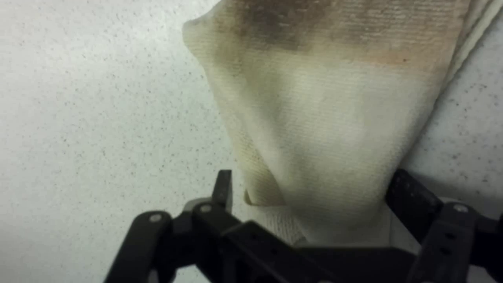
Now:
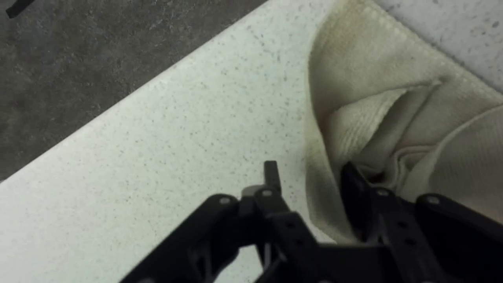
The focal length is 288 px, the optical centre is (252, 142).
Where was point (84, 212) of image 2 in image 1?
out of view
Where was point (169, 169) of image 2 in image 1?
[56, 16]
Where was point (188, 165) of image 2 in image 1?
[72, 15]
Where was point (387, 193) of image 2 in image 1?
on the gripper
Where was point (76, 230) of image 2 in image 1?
out of view
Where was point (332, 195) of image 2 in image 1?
moved
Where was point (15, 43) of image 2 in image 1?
out of view
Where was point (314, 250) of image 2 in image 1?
on the gripper
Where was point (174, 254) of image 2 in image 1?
on the gripper
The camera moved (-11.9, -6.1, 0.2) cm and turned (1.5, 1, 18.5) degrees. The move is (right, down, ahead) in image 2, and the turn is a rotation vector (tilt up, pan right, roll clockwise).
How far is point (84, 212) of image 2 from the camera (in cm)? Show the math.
Match in image 1: out of view, so can't triangulate
Estimated depth: about 27.9 cm
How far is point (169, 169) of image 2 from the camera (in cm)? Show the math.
Match in image 1: (56, 16)
Lens distortion: small
Corrected for the turn = (56, 16) rotated by (-1.5, -1, -18.5) degrees = (21, 93)
Shift in x = 21 - 169 = -148 px
Pixels from centre = 21 - 252 = -231 px
Depth = (focal length * move right - pixels from centre * move ahead) / shift = (288 * (-11.9) - (-231) * 0.2) / (-148) = (-3427.2 - (-46.2)) / (-148) = -3381 / (-148) = 22.8 cm
